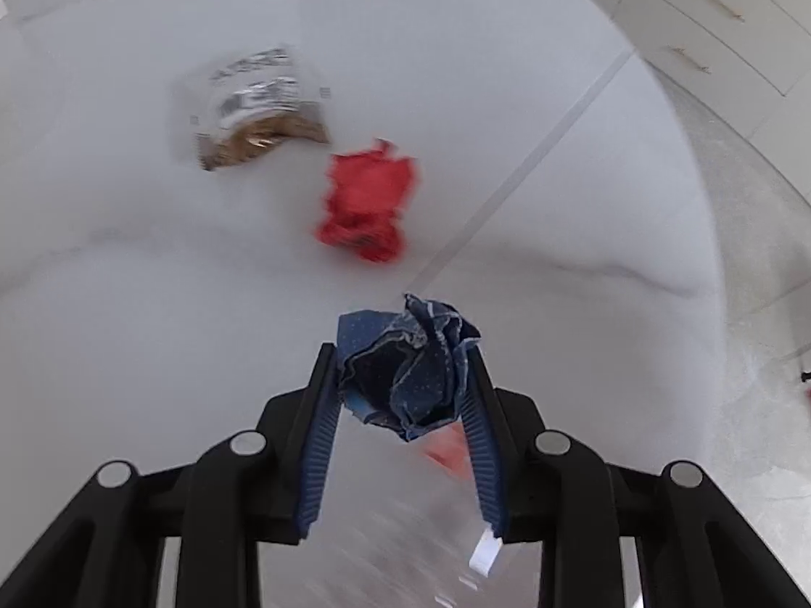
[request] If each object's y is its pixel distance from the top edge of the image, which is nearer zero, the crumpled blue wad at pixel (x=407, y=371) or the snack wrapper at pixel (x=253, y=107)?
a) the snack wrapper b) the crumpled blue wad
[reply] a
[request] Which of the crumpled blue wad at pixel (x=407, y=371) or the snack wrapper at pixel (x=253, y=107) sits with a smaller gap to the image's upper border?
a) the crumpled blue wad b) the snack wrapper
[reply] b
[request] Using clock directions with 12 straight ahead, is the snack wrapper at pixel (x=253, y=107) nearer 3 o'clock or 9 o'clock for someone behind the camera facing the same way?
a) 3 o'clock b) 9 o'clock
[reply] b
[request] Does `assert z(the crumpled blue wad at pixel (x=407, y=371)) >= z(the snack wrapper at pixel (x=253, y=107))` pass, with z the distance along the camera's optical axis?
a) no b) yes
[reply] a
[request] Advising a photographer using on-camera flash on two matching objects: which risks being underexposed, the crumpled blue wad at pixel (x=407, y=371) or the snack wrapper at pixel (x=253, y=107)?
a) the snack wrapper b) the crumpled blue wad
[reply] a
